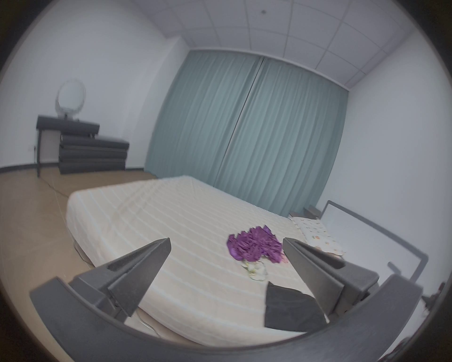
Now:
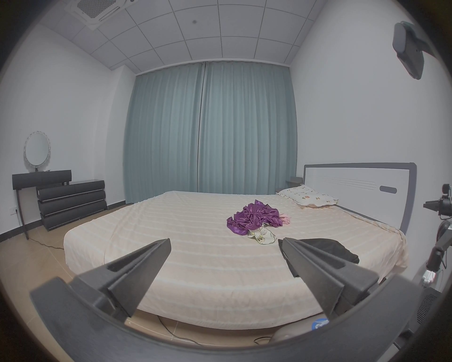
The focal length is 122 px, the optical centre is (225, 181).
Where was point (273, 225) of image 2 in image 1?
[271, 259]
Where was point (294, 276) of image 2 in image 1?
[265, 325]
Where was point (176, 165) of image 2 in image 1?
[202, 151]
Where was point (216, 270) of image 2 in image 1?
[197, 291]
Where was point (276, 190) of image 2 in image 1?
[290, 213]
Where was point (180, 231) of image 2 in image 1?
[180, 232]
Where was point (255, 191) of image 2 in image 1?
[269, 206]
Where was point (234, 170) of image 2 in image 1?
[257, 177]
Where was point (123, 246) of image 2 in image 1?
[120, 230]
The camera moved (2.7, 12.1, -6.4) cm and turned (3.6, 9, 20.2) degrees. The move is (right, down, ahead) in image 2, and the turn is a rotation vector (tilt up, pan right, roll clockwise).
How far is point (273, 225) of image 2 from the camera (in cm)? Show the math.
Same point in image 1: (271, 259)
Lens distortion: too large to triangulate
Estimated depth ≈ 69.7 cm
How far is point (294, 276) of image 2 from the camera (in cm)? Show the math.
Same point in image 1: (265, 325)
Lens distortion: too large to triangulate
Estimated depth ≈ 30.7 cm
